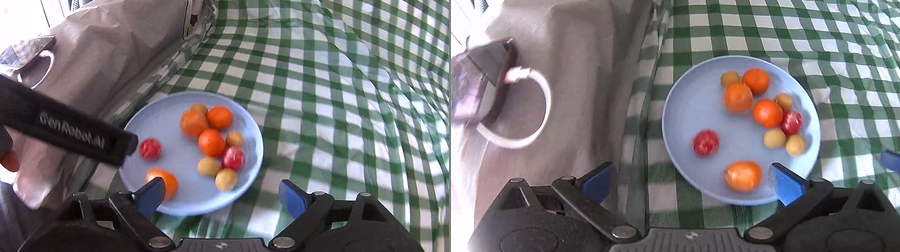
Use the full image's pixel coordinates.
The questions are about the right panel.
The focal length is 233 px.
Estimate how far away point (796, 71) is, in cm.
33.7
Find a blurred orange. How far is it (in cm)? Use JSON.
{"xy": [743, 175], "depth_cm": 23.2}
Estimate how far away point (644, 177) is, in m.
0.25
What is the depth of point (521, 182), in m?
0.08
